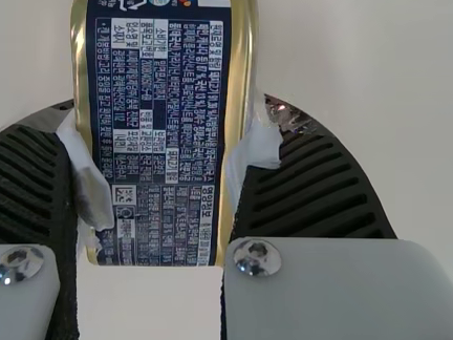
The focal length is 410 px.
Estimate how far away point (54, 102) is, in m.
0.21
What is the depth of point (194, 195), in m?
0.11
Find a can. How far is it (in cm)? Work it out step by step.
Location: (163, 52)
Endpoints: (76, 126), (248, 123)
Apparent size = sqrt((248 - 76)^2 + (126 - 123)^2) = 172 px
True size ≈ 4.3 cm
Depth = focal length * true size / apparent size = 410 * 4.3 / 172 = 10.2 cm
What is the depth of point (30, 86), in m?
0.21
